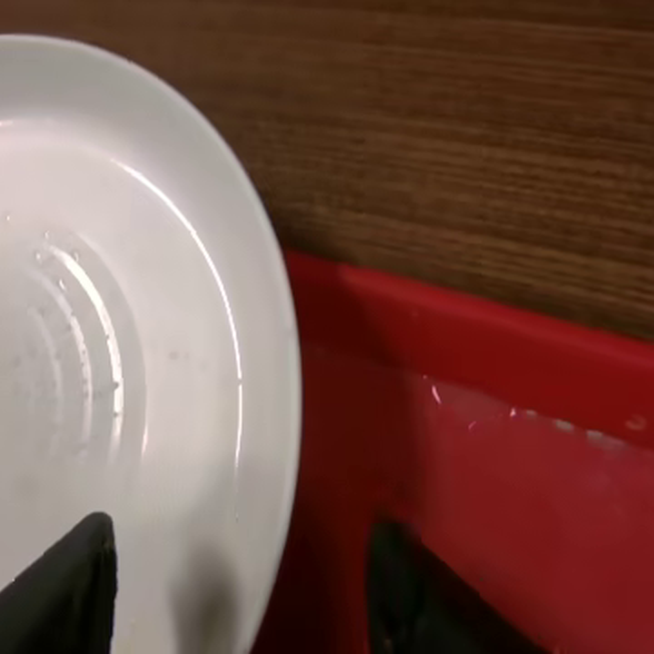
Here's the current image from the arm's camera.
the red tray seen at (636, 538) side relative to gripper (left/right)	right
